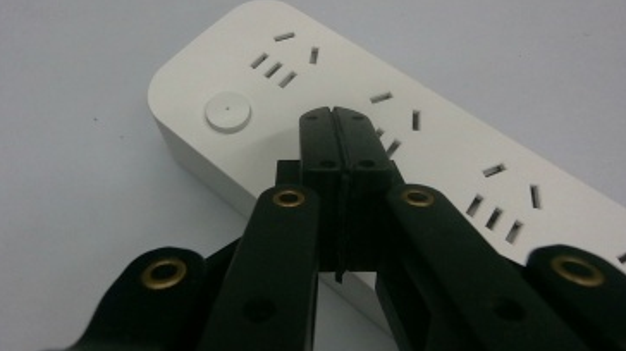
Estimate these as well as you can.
Q: Estimate the round button at (x=227, y=107)'s real width, not how big it looks in the image. (in centimeters)
A: 1.4 centimetres
